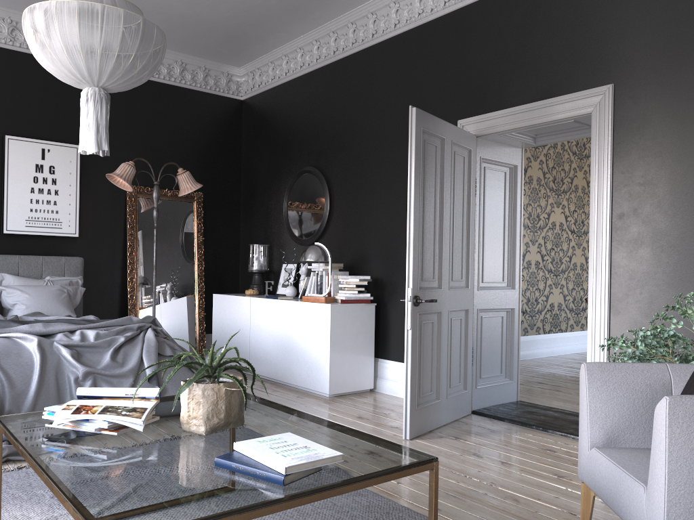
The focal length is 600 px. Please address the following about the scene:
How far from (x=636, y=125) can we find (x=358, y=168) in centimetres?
292

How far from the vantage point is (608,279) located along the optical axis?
4172 mm

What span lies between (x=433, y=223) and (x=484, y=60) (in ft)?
5.20

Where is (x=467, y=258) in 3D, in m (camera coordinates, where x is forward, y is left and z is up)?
(5.02, -1.01, 0.11)

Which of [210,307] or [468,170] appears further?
[210,307]

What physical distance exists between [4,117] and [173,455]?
589 cm

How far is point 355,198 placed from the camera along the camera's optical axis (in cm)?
635

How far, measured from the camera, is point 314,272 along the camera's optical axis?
251 inches

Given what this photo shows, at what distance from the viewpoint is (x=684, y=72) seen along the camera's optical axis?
382 cm

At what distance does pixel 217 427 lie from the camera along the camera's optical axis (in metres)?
2.26

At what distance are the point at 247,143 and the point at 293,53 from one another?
4.79 ft

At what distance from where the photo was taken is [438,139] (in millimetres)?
4577

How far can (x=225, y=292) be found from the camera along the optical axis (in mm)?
8135

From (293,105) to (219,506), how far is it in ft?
20.7

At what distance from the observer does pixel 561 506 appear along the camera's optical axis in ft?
10.2

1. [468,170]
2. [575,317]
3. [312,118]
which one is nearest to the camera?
[468,170]

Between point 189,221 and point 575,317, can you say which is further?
point 575,317

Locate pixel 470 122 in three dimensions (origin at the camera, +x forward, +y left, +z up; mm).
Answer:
(5136, -1051, 1276)

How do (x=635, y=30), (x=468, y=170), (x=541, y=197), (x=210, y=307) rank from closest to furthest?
(x=635, y=30) → (x=468, y=170) → (x=210, y=307) → (x=541, y=197)

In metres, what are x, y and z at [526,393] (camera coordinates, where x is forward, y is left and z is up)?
(6.06, -1.82, -1.22)

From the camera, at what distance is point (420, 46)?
5.64 meters

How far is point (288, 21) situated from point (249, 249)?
2.69 metres

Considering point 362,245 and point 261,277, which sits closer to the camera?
point 362,245
